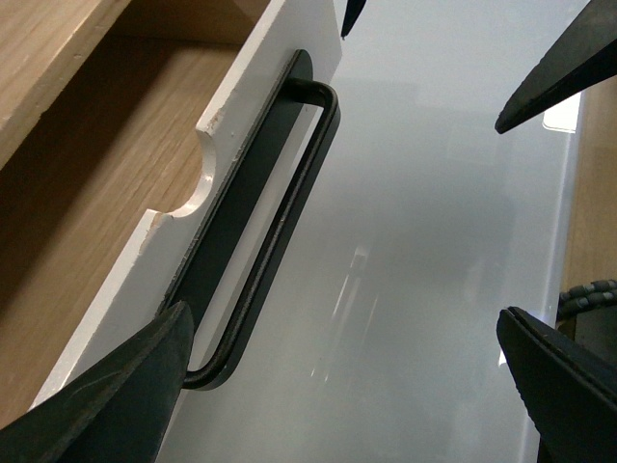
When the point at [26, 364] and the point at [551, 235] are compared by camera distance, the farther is the point at [551, 235].
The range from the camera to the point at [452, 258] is 32.6cm.
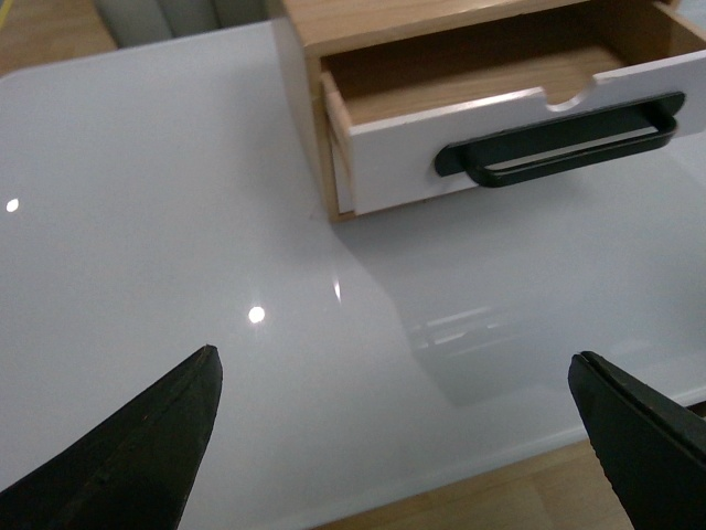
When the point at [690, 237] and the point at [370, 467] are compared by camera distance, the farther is the point at [690, 237].
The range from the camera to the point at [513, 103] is 29.5cm.
